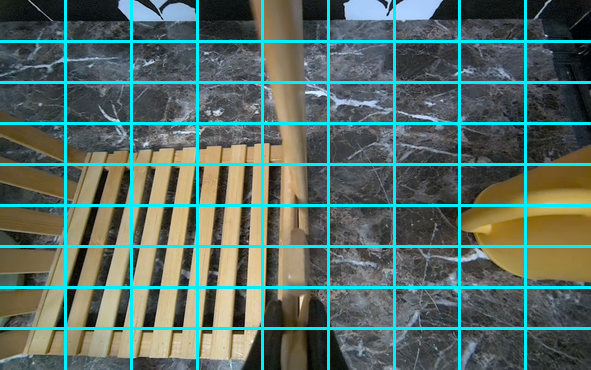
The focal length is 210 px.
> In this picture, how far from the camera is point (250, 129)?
Roughly 28.6 centimeters.
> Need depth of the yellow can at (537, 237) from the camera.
I'd estimate 16.4 centimeters.
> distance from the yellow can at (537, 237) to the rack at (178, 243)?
That's roughly 32.6 centimeters.
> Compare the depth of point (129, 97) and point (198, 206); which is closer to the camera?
Going with point (198, 206).
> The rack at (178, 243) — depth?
Depth: 22.6 centimeters.
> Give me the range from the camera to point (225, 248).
It's about 22.3 centimeters away.
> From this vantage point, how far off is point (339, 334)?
20.9 centimeters, roughly.
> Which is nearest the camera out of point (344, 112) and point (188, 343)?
It's point (188, 343).
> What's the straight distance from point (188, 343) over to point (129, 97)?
33.3 centimeters
